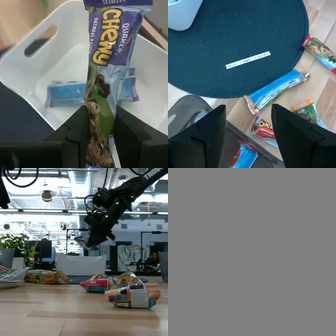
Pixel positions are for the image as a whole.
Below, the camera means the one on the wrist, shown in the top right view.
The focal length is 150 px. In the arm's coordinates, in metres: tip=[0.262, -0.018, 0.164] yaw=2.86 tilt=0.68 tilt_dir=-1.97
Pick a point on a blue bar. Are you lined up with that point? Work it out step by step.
Blue bar: pixel (244, 156)
Going straight down, the gripper lands at: (232, 126)
Offset right in the picture ≈ 0.016 m
Offset up in the picture ≈ -0.046 m
Picture right, in the arm's axes = (cos(yaw), sin(yaw)) = (cos(2.86), sin(2.86)) = (-0.961, 0.278)
Picture up, in the arm's axes = (-sin(yaw), cos(yaw)) = (-0.278, -0.961)
Move = offset right × picture right + offset up × picture up = 0.016 × (-0.961, 0.278) + (-0.046) × (-0.278, -0.961) = (-0.003, 0.049) m
New position = tip + move = (0.262, -0.018) + (-0.003, 0.049) = (0.259, 0.031) m
Distance to move = √((-0.003)² + 0.049²) = 0.049 m
Lined up (within 0.02 m)? 0.049 ≥ 0.02, so no
